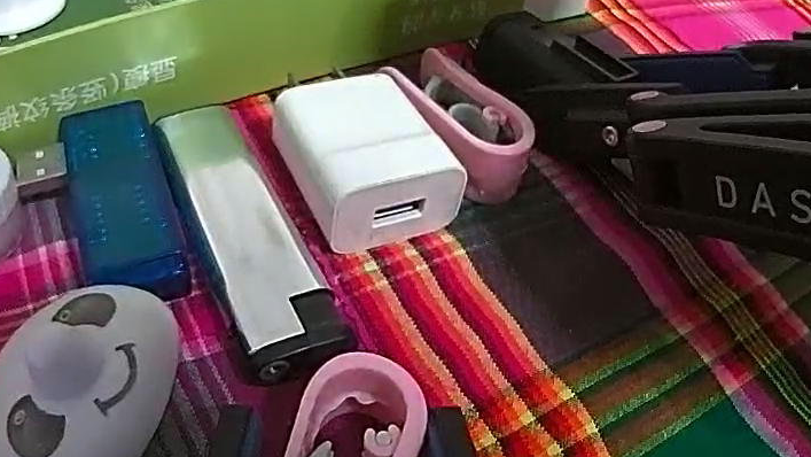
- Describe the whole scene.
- Several small items, including a white USB charger, a blue USB stick and a rounded object with a smiling face, lie on a colourful plaid cloth. A green box with printed characters stands behind them. A black mechanical arm with white lettering comes in from the right, and a pink loop shows at the bottom edge.
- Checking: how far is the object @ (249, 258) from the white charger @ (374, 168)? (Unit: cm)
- About 3.2 cm
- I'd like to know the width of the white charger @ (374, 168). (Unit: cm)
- About 3.3 cm
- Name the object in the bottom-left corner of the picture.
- It is a pale, rounded object with a smiling cartoon face and dark eye patches.
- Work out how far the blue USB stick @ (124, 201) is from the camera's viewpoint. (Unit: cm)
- About 14.5 cm
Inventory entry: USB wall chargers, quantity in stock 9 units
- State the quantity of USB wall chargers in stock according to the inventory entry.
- 9 units
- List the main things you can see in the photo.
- White USB charger, blue USB stick, silver-and-black device, smiling-face object, green box, pink loops, black arm, plaid cloth
